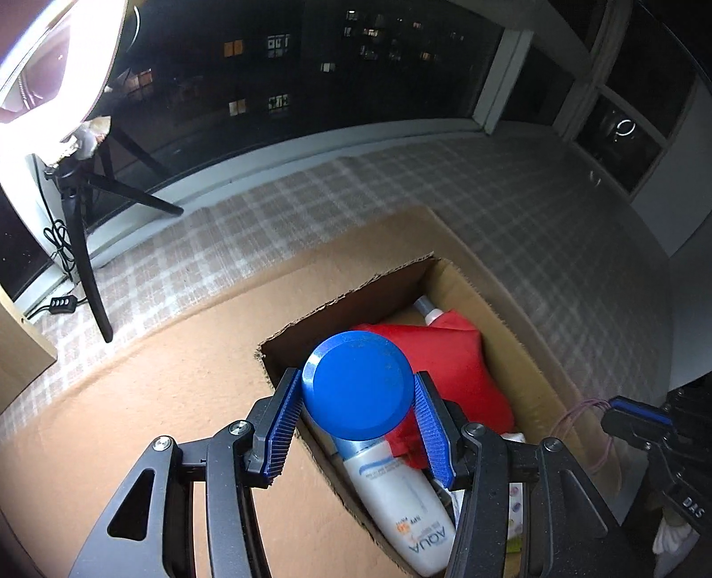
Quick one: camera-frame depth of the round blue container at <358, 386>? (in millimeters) 108 millimeters from the camera.
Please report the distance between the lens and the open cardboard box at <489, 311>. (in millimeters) Roughly 200 millimeters.
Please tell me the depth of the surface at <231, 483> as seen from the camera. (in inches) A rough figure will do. The surface at <231, 483> sits about 2 inches away.
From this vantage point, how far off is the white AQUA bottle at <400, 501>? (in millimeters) Estimated at 143 millimeters.
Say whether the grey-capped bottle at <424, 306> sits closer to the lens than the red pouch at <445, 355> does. no
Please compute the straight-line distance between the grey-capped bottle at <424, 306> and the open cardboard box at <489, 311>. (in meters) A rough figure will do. Roughly 0.06 meters.
